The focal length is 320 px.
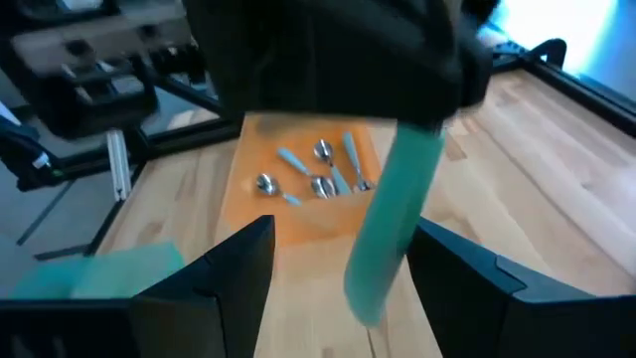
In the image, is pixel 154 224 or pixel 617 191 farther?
pixel 154 224

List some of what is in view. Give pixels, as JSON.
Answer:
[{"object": "teal handle", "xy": [391, 224]}]

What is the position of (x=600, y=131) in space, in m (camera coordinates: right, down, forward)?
(0.362, -0.058, 0.409)

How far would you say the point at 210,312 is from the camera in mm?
54

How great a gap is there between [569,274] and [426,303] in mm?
279

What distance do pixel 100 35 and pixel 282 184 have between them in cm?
38.8

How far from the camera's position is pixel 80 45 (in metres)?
0.098

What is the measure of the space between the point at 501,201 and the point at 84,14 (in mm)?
394

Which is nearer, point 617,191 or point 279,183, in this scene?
point 617,191

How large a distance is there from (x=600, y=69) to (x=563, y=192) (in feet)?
7.306

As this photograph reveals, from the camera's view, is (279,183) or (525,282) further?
(279,183)

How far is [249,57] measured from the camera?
3.73 inches

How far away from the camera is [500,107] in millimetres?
500

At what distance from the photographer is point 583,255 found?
0.972ft

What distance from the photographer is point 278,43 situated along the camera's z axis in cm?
8.9

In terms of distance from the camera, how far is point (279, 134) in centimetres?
58.8

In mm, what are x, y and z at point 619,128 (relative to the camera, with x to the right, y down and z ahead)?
(382, -62, 406)

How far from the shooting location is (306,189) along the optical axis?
459 millimetres
